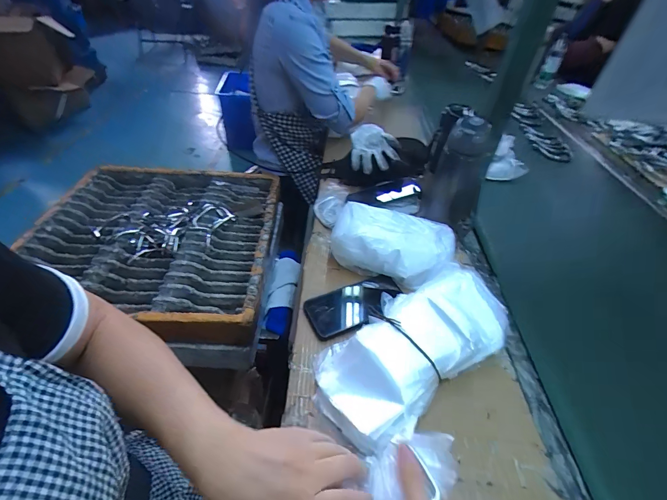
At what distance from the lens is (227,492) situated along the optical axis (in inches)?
10.75

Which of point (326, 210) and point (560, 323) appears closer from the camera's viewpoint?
point (326, 210)

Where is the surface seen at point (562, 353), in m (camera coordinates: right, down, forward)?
(0.950, 0.431, 1.375)

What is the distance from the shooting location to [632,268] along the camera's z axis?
1143 mm

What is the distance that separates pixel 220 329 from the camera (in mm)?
740

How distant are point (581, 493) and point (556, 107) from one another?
4.826 ft

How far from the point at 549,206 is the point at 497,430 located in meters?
0.92

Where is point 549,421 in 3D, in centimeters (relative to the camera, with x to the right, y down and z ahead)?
(28.3, 22.4, 43.4)

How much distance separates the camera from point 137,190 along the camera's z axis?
3.165 feet

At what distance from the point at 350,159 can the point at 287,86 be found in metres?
0.30

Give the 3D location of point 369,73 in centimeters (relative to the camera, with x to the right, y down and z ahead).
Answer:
(15.2, -75.1, 140.8)

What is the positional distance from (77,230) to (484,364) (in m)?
0.93

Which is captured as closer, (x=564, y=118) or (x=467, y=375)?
(x=467, y=375)

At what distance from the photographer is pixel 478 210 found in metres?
1.17

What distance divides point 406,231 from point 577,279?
104.5 centimetres

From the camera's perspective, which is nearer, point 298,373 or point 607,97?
point 298,373

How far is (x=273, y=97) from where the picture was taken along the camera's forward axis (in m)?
0.99

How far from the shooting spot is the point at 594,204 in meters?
1.03

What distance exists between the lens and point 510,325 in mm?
538

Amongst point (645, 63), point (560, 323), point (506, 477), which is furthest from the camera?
point (560, 323)

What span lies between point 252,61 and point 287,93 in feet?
0.45

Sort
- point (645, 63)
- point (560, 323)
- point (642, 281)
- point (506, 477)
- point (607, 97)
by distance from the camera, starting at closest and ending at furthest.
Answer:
point (506, 477), point (645, 63), point (607, 97), point (642, 281), point (560, 323)

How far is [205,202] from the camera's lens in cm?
90.7
